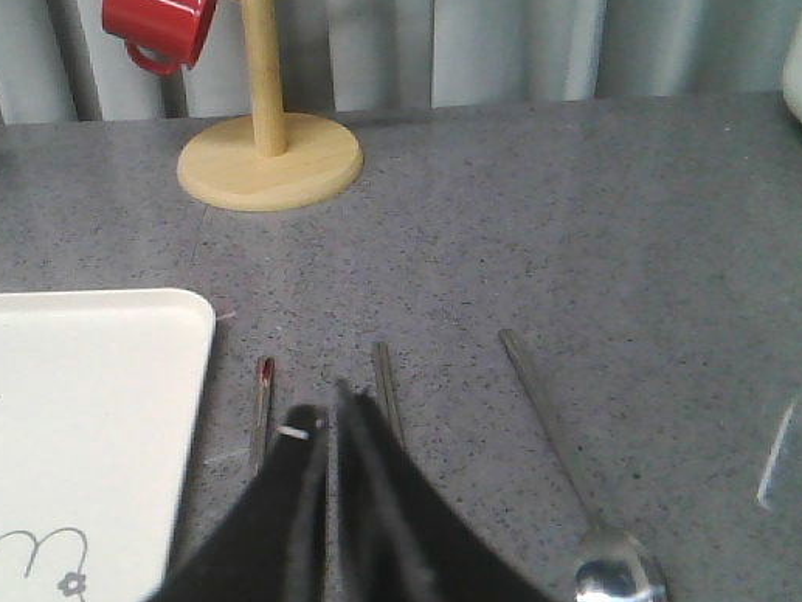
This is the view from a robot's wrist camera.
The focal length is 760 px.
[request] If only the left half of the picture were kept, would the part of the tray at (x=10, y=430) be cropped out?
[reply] no
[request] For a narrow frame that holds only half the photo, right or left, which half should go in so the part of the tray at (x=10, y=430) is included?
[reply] left
